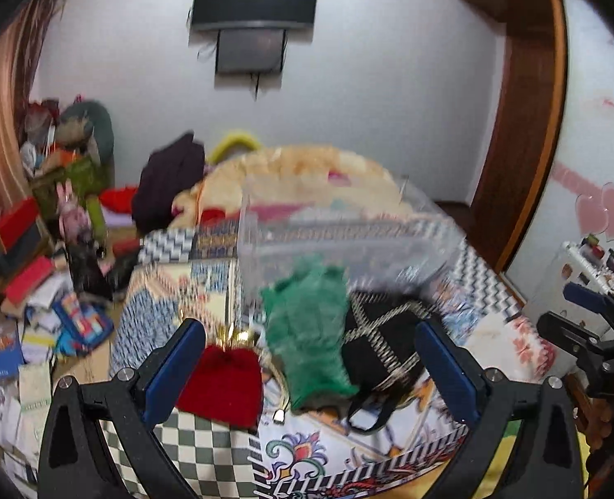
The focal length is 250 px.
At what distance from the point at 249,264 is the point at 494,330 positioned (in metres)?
0.265

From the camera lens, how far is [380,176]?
0.947 m

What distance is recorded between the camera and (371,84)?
1420mm

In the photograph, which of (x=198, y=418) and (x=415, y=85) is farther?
(x=415, y=85)

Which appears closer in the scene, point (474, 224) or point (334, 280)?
point (334, 280)

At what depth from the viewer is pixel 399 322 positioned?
0.194m

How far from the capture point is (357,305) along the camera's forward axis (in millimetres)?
232

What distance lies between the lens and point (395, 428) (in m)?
0.161

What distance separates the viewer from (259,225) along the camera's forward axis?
0.378 metres

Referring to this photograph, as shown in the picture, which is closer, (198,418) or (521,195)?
(198,418)

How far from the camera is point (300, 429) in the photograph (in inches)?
6.39

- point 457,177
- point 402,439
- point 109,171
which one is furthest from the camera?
point 457,177

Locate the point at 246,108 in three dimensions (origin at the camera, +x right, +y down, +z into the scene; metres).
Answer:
(-0.384, -0.880, 1.379)

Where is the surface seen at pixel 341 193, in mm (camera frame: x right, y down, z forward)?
(52, -85, 379)

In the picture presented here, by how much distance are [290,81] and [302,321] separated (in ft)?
5.234

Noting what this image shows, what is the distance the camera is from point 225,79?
4.047 feet

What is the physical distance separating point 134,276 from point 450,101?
225.5 centimetres

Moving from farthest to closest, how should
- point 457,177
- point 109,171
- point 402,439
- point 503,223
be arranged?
point 457,177
point 503,223
point 109,171
point 402,439

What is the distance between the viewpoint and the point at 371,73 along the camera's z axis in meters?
1.366

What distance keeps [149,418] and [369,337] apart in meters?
0.169

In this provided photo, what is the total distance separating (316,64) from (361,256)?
156.4 cm

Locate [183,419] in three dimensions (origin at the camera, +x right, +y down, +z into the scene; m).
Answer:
(-0.103, 0.140, 0.155)

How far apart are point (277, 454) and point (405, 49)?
2.061m
